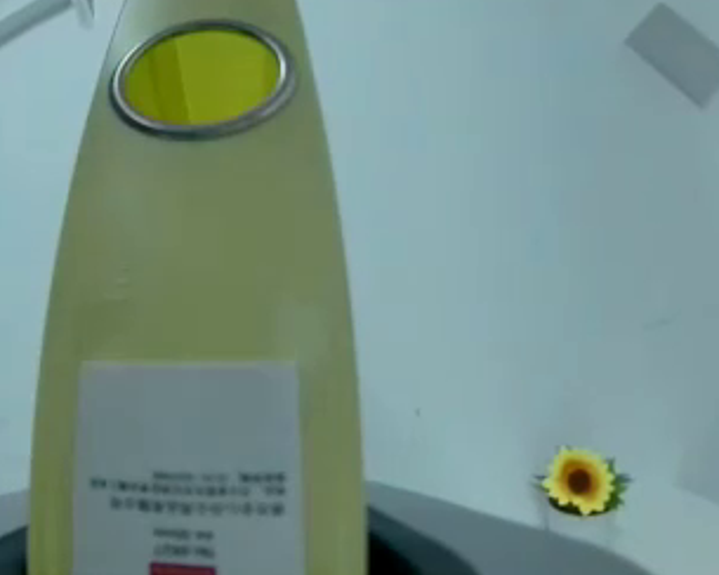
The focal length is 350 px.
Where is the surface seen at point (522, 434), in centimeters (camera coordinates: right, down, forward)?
(25.8, 21.6, 54.3)

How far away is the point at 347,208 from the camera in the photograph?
565 millimetres

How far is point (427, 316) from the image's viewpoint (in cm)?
55.3

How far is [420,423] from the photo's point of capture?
0.530 m

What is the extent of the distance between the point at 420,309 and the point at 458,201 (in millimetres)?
181

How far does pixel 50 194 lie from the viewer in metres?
0.523

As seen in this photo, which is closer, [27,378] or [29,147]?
[27,378]

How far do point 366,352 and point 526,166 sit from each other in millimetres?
404

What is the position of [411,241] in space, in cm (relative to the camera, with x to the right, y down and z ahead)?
(7.9, -6.9, 56.6)

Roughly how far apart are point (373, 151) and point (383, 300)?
23.9 cm

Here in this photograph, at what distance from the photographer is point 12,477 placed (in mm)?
435

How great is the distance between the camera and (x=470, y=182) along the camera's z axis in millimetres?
589

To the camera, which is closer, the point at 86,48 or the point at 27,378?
the point at 27,378

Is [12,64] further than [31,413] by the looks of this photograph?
Yes

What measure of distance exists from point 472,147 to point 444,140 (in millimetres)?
48

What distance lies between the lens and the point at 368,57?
610 millimetres

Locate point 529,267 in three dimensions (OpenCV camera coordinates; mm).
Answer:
(266, -31, 578)

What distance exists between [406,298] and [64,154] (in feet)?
2.358

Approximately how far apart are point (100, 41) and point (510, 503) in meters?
1.219

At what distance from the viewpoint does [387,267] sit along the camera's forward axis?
557 millimetres

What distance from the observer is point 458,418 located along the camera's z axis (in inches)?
21.14
